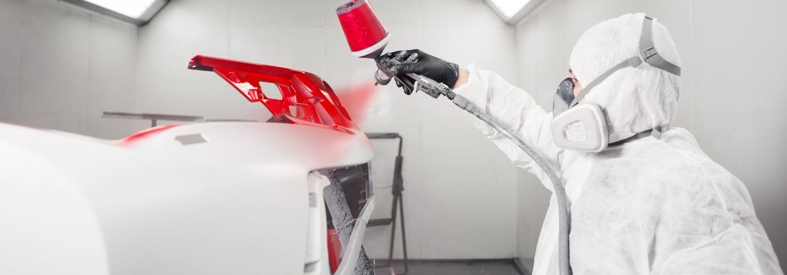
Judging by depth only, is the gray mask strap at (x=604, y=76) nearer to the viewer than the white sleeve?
yep
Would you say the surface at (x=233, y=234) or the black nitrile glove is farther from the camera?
the black nitrile glove
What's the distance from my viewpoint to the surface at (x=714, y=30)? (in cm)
The depth is 96.9 cm.
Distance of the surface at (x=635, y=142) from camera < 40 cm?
nope
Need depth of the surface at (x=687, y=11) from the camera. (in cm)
Approximately 104.1 cm.
